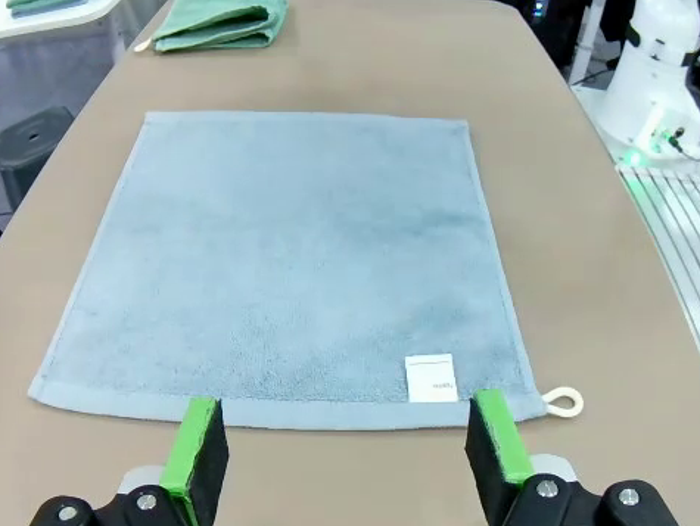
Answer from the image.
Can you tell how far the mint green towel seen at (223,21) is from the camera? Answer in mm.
661 mm
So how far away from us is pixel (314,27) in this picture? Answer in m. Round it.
0.72 m
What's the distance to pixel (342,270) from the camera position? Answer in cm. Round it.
40 cm
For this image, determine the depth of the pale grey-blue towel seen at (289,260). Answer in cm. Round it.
41 cm
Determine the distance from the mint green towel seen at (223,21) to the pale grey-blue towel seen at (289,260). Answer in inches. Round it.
17 in
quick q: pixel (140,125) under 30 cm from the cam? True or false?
false
